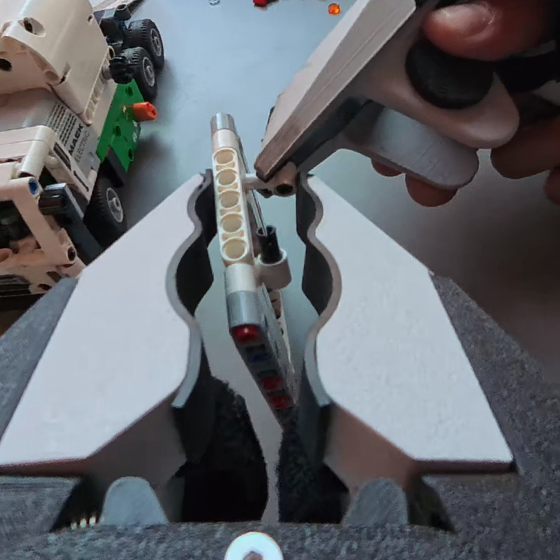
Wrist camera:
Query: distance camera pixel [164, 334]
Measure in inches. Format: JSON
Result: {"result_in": 3.3}
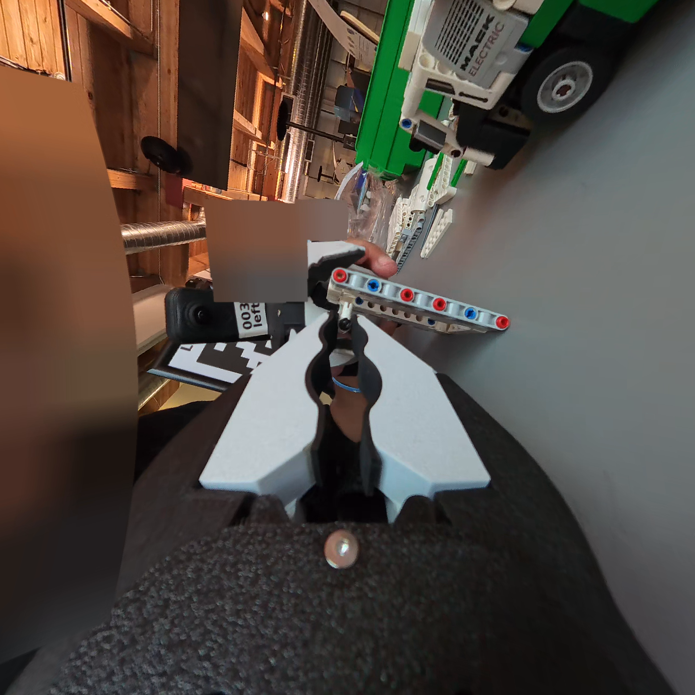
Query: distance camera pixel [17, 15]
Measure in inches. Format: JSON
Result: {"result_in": 82.2}
